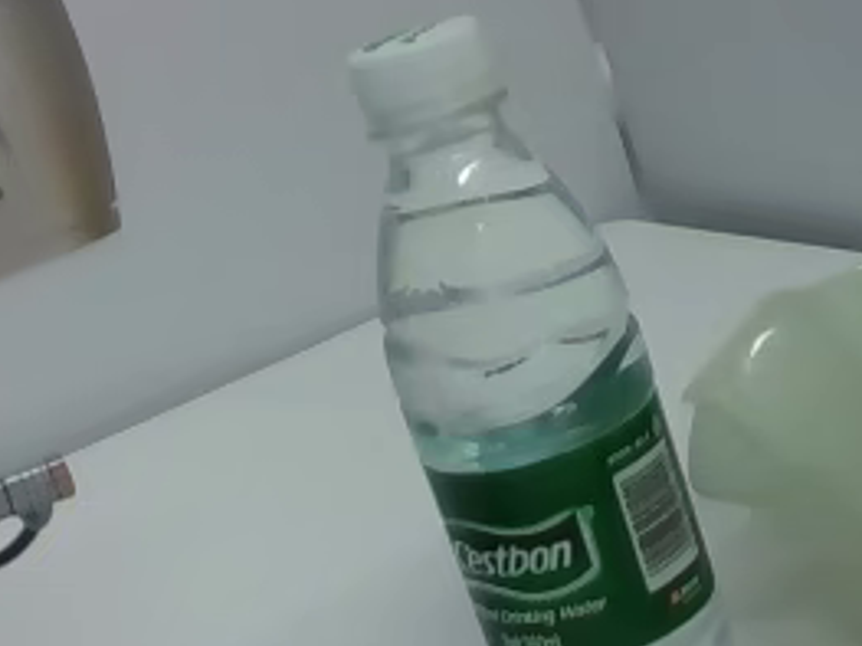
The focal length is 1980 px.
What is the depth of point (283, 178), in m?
0.913
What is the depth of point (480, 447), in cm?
45.0
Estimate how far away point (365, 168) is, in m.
0.929
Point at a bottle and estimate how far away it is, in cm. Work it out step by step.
Pixel: (516, 342)
Opposite edges: (409, 429), (642, 351)
Size in pixels = √((642 - 409)² + (429 - 351)²) = 246 px
Actual size ≈ 5.7 cm
Depth = focal length × actual size / size in pixels = 1980 × 5.7 / 246 = 45.9 cm
